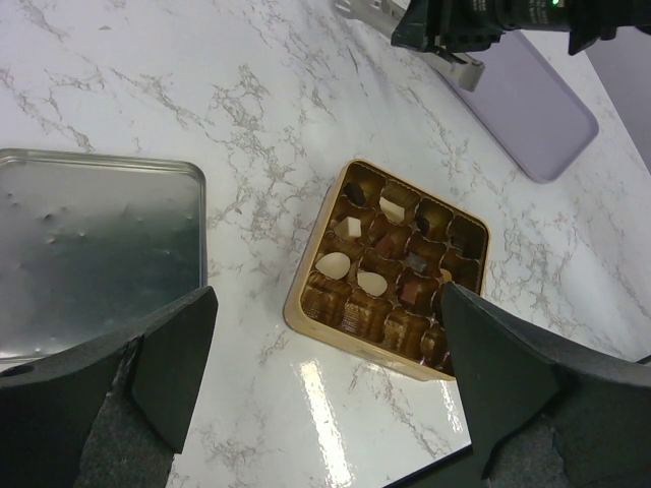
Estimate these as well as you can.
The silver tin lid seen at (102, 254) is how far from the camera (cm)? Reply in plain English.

35.4 cm, roughly.

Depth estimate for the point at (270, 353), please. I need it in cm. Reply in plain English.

37.6 cm or so.

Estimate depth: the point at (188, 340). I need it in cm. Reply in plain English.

About 12.1 cm from the camera.

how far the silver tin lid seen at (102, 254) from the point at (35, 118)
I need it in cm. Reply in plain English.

That's roughly 15.0 cm.

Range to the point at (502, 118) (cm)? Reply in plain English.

About 59.6 cm from the camera.

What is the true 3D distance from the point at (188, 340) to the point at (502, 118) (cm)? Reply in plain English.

That's roughly 60.5 cm.

